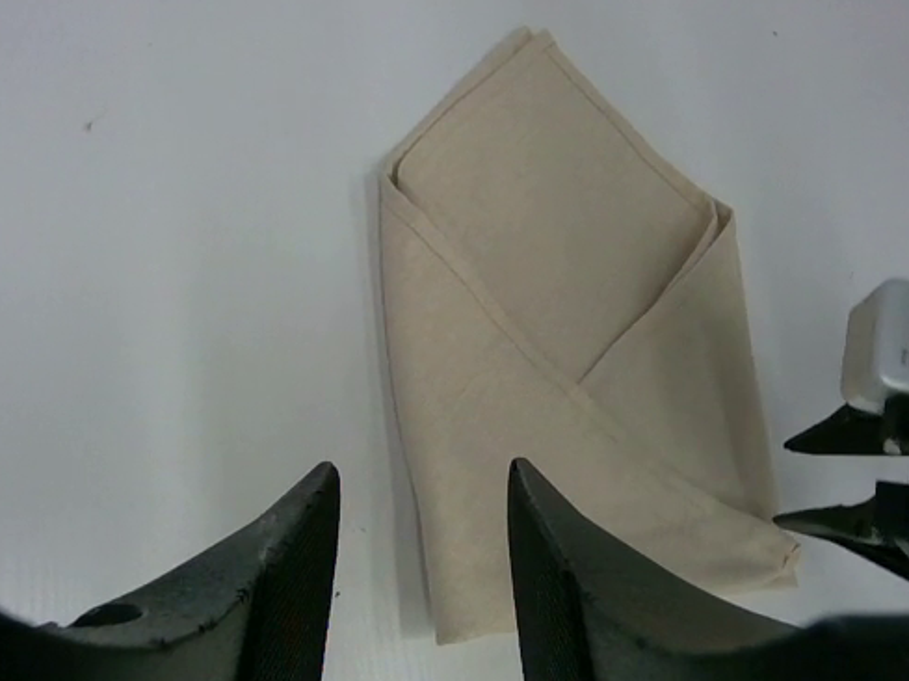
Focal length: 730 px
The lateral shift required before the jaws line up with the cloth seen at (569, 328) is 83 millimeters to the right.
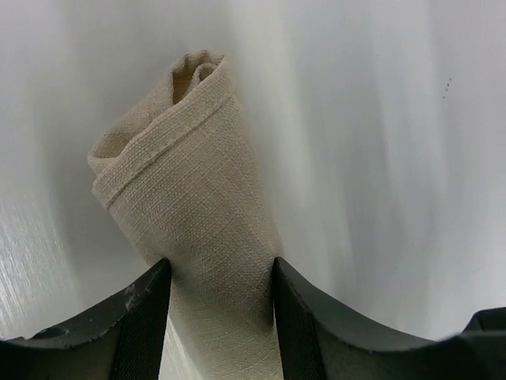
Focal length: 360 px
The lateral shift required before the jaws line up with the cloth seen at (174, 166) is 15 millimeters to the left.
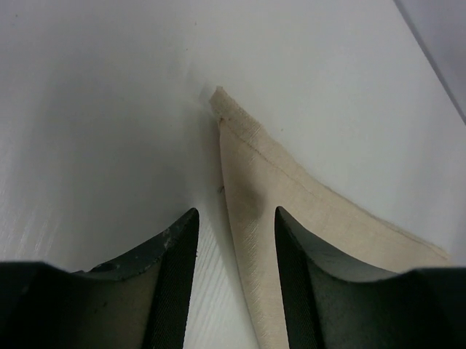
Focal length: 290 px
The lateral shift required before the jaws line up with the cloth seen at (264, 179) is 20 millimeters to the right.
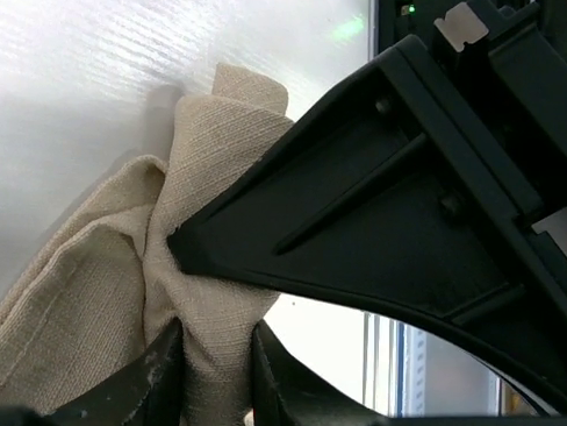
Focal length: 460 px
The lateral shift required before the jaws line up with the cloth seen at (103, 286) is 33 millimeters to the left.
